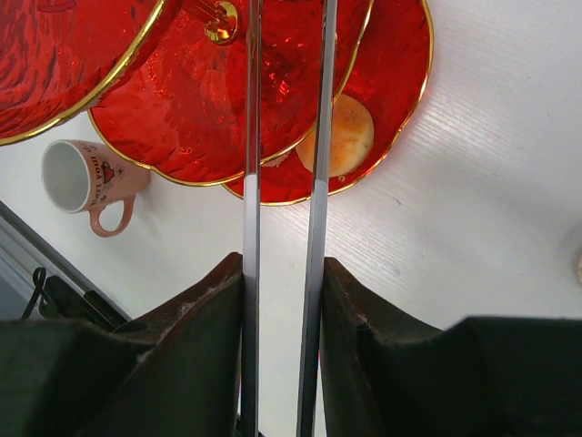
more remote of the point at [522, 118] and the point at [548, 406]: the point at [522, 118]
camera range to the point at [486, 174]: 273 millimeters
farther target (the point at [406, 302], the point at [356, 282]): the point at [406, 302]
